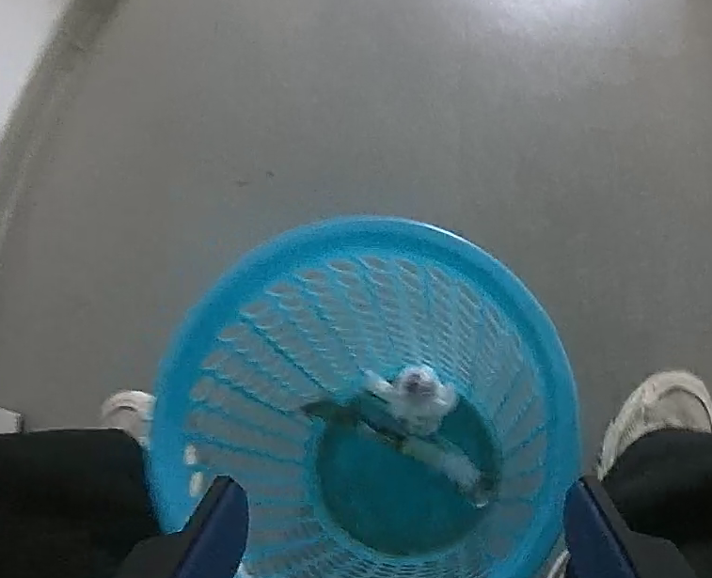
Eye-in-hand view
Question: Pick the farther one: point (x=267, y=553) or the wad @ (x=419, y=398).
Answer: wad @ (x=419, y=398)

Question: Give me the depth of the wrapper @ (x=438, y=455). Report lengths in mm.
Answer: 526

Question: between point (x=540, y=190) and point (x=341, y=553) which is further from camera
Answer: point (x=540, y=190)

